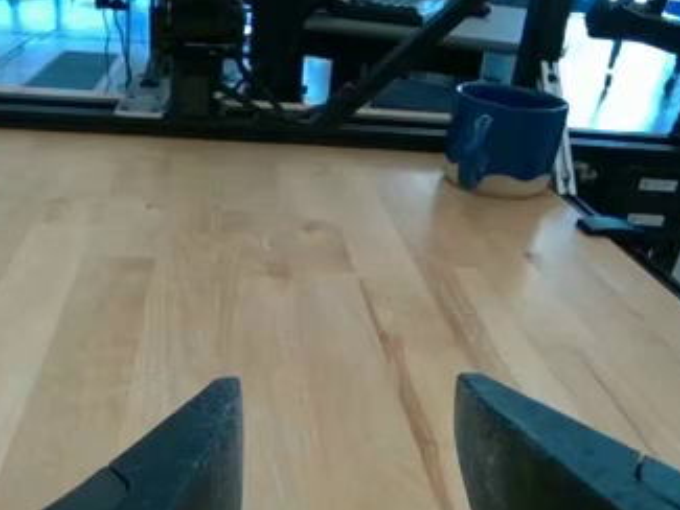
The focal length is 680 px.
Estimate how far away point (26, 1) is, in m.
4.60
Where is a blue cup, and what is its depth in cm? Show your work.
Position in the image: (507, 128)
Edges: (448, 130), (557, 150)
Apparent span = √((557 − 448)² + (150 − 130)²) = 111 px
Real span ≈ 9.9 cm
Distance = focal length × real span / apparent span = 680 × 9.9 / 111 = 60.6 cm
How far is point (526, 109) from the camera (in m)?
0.59
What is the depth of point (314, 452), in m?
0.31
